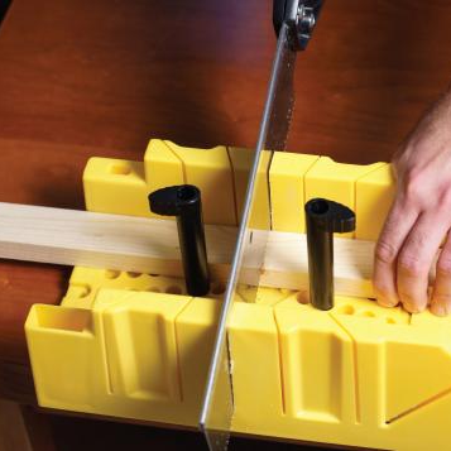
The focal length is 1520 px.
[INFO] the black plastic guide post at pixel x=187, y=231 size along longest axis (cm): 8.5
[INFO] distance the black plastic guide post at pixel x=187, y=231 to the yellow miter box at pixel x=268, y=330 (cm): 10.1
